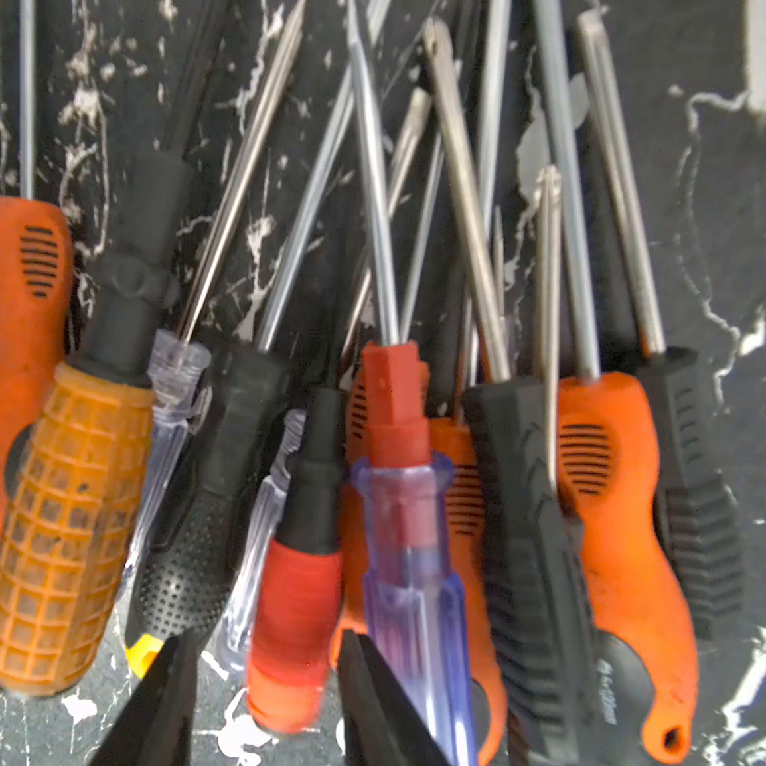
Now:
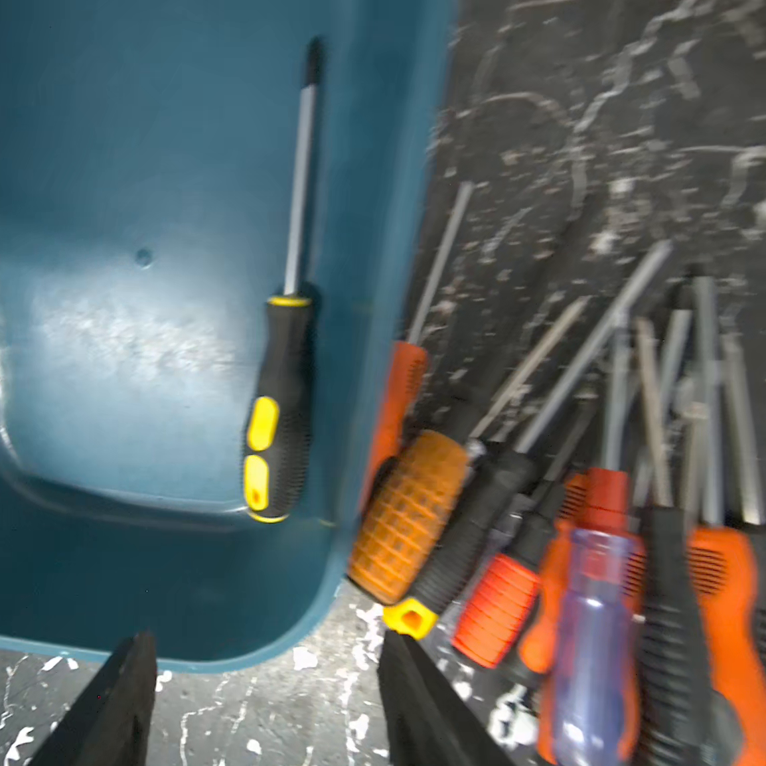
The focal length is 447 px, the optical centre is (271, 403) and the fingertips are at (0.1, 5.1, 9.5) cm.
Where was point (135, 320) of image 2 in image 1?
out of view
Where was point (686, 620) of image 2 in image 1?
[545, 573]
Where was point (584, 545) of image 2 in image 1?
[378, 493]
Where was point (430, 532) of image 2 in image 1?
[83, 558]
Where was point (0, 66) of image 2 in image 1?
out of view
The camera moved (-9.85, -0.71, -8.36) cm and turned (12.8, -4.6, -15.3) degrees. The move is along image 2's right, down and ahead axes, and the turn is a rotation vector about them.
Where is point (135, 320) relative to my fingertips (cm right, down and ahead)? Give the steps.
In image 1: out of view, so can't triangulate
Depth by eye ≈ 19.3 cm
Right of the camera ≈ -5.9 cm
Down from the camera ≈ -3.3 cm
Offset = (right, down, depth) - fingertips = (-5.9, -3.3, 19.3) - (0.1, 5.1, 9.5) = (-6.0, -8.4, 9.8) cm
Is that point where the fingertips would close? no
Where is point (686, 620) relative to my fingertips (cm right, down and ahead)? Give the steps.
In image 1: (545, 573)
Lens distortion: small
With the camera's turn undone = (545, 573) rotated by (-12.8, 4.6, 15.3) degrees = (561, 804)
Disparity in y = 804 - 620 = 184 px
Pixels from centre = 804 - 403 = 401 px
Depth = (focal length * move down - pixels from centre * move ahead) / disparity = (447 * (-0.71) - 401 * (-8.36)) / 184 = (-317.37 - (-3352.36)) / 184 = 3034.99 / 184 = 16.5 cm
Right of the camera ≈ 15.4 cm
Down from the camera ≈ 7.5 cm
Offset = (right, down, depth) - fingertips = (15.4, 7.5, 16.5) - (0.1, 5.1, 9.5) = (15.3, 2.4, 7.0) cm
Is that point where the fingertips would close? no
